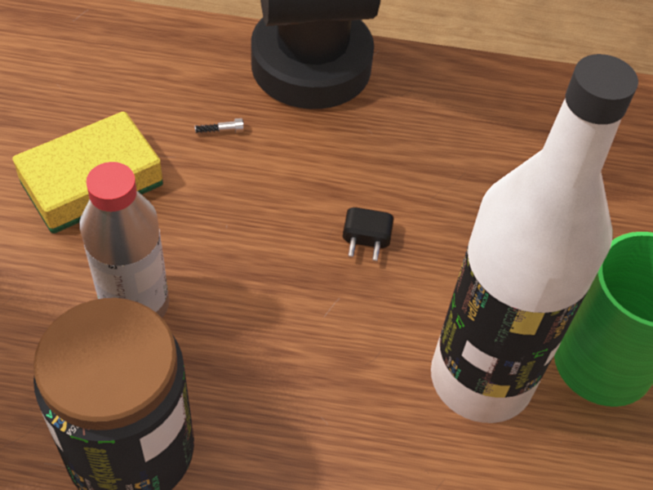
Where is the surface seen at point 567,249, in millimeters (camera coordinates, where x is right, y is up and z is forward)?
(129, -2, 506)

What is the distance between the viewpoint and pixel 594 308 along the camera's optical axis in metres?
0.619

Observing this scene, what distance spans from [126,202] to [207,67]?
29.6 centimetres

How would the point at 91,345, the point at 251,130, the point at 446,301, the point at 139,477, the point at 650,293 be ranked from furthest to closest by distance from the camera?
1. the point at 251,130
2. the point at 446,301
3. the point at 650,293
4. the point at 139,477
5. the point at 91,345

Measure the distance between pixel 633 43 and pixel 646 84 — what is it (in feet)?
3.561

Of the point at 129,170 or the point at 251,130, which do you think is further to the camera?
the point at 251,130

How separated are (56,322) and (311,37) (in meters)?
0.359

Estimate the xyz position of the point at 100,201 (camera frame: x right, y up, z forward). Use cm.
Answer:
(-14.0, 2.7, 58.4)

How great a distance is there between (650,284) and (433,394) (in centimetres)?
17.2

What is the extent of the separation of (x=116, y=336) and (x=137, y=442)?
0.061m

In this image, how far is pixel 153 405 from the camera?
52.4 centimetres

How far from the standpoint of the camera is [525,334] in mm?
565

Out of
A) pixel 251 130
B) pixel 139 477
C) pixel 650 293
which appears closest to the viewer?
pixel 139 477

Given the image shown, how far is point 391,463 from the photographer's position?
64.5cm

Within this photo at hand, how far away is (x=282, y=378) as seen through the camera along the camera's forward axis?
0.677 meters

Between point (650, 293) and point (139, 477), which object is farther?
point (650, 293)

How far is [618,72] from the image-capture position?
0.445 m

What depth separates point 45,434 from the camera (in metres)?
0.642

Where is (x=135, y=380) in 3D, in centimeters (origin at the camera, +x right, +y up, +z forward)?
(-10.6, -7.5, 52.4)

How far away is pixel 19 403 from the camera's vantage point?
655 mm

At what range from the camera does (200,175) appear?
2.561ft

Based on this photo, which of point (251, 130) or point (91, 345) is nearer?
point (91, 345)

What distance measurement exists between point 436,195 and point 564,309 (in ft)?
0.830
